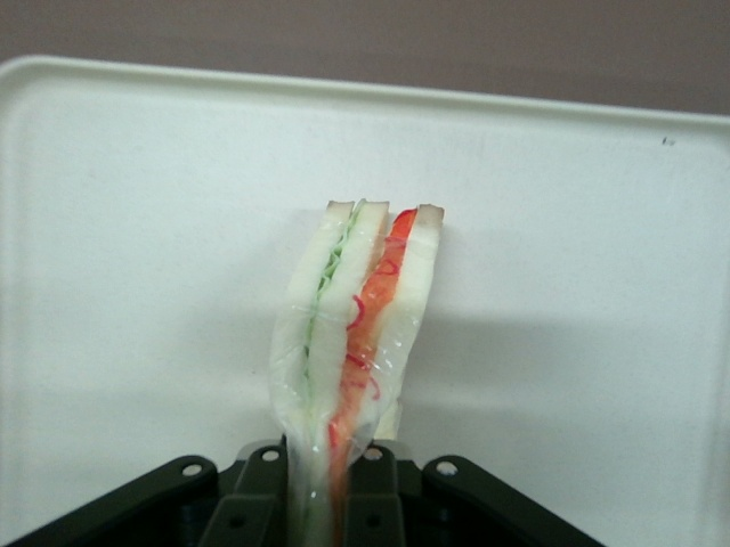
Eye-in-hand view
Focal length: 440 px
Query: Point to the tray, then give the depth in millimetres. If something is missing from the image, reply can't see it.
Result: (137, 285), 211 millimeters
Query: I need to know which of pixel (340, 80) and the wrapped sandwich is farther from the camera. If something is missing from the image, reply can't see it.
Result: pixel (340, 80)
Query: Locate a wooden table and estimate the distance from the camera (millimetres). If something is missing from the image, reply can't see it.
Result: can't see it
